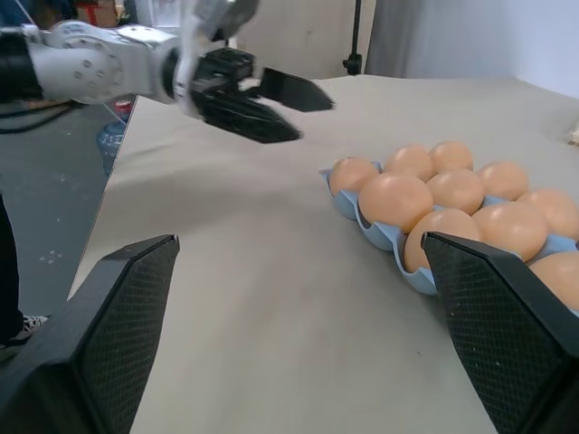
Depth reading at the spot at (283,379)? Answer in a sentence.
It's about 17.3 cm away.
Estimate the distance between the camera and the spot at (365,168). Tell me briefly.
Somewhere near 27.8 cm.
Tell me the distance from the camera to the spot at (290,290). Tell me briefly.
Around 22.1 cm.
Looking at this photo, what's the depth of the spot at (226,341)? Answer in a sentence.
The spot at (226,341) sits about 18.9 cm away.
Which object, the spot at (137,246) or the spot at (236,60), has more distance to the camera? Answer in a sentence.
The spot at (236,60) sits farther back.
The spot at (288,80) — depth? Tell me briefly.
Approximately 30.0 cm.
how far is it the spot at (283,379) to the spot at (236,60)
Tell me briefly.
Just about 21.8 cm.
